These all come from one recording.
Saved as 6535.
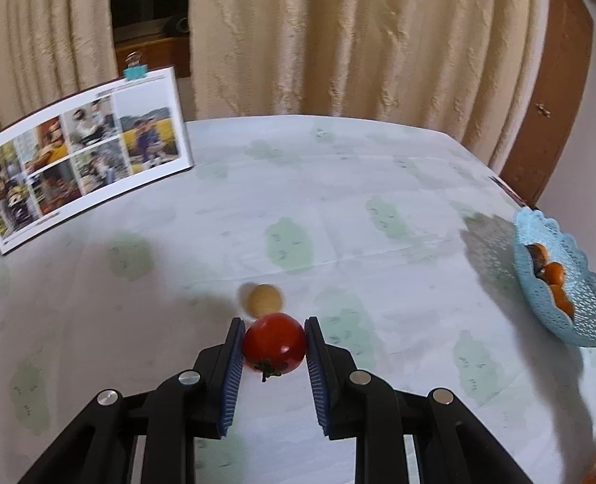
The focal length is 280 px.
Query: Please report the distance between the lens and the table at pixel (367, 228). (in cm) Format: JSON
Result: {"estimate_cm": 28.9}
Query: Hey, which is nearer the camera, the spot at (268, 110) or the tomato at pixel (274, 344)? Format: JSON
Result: {"estimate": "tomato at pixel (274, 344)"}
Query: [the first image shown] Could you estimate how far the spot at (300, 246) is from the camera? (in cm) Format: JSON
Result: {"estimate_cm": 25.9}
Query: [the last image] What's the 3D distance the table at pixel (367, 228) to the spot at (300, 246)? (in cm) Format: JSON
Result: {"estimate_cm": 8.0}
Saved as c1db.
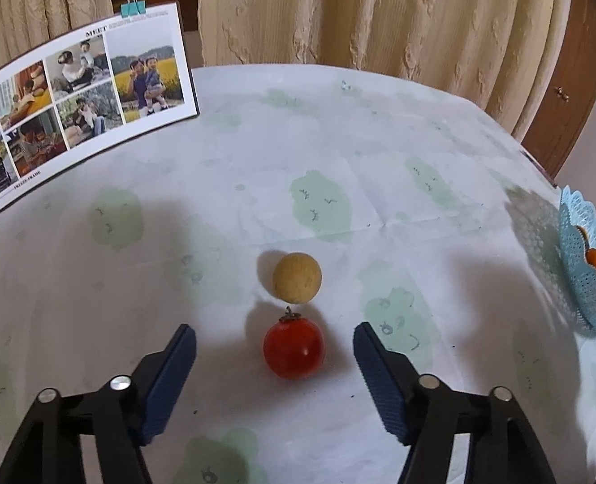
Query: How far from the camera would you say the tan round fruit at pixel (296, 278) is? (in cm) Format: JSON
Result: {"estimate_cm": 13.5}
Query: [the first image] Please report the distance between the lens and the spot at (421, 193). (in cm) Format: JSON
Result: {"estimate_cm": 35.8}
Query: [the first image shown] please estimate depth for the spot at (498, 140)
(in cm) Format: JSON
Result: {"estimate_cm": 83.8}
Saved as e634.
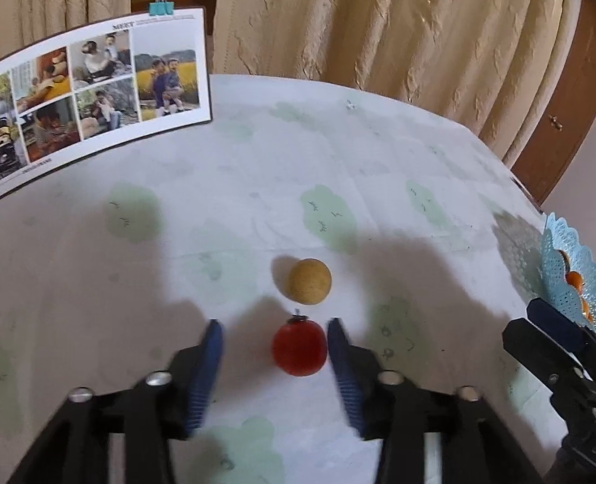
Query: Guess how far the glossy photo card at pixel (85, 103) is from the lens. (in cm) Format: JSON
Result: {"estimate_cm": 18.3}
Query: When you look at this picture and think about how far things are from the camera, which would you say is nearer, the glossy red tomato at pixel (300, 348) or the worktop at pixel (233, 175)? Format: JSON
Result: {"estimate": "glossy red tomato"}
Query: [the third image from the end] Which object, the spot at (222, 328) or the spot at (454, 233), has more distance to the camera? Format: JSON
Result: {"estimate": "spot at (454, 233)"}
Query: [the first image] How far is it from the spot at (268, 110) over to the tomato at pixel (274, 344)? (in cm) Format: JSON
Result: {"estimate_cm": 60.4}
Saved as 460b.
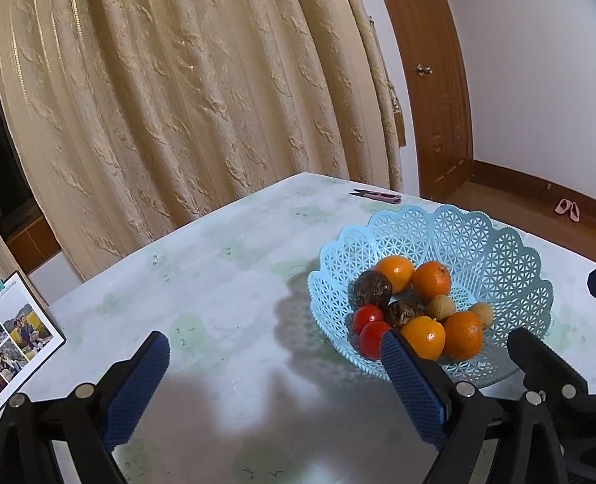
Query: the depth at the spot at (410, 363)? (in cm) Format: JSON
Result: {"estimate_cm": 8.4}
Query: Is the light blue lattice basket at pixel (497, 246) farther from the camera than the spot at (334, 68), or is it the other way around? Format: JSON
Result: {"estimate": "spot at (334, 68)"}
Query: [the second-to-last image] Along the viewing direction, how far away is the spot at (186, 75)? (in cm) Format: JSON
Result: {"estimate_cm": 23.8}
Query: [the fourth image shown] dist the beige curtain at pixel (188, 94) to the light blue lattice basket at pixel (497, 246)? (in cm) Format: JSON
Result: {"estimate_cm": 72.6}
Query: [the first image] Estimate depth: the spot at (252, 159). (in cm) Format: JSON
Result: {"estimate_cm": 36.2}
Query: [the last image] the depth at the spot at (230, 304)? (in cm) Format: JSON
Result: {"estimate_cm": 30.9}
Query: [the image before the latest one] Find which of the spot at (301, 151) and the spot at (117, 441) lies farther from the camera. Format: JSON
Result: {"estimate": "spot at (301, 151)"}
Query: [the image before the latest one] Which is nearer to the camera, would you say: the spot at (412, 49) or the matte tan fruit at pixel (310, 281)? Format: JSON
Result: {"estimate": "matte tan fruit at pixel (310, 281)"}
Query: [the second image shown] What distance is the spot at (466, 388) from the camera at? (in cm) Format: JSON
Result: {"estimate_cm": 12.4}
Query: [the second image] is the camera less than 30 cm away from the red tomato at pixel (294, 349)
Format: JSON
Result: {"estimate": true}
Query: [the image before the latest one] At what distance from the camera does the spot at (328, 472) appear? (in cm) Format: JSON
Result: {"estimate_cm": 10.1}
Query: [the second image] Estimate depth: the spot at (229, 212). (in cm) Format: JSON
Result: {"estimate_cm": 18.4}
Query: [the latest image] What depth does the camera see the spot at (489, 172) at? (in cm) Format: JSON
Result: {"estimate_cm": 194.3}
